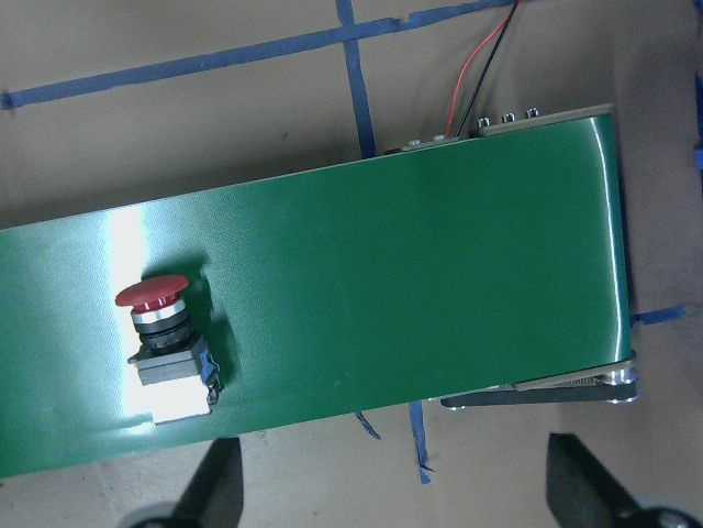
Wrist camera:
> Under 40 centimeters from my fingertips to the red button @ column 152, row 294? Write 1 for yes and 0 for no.
1
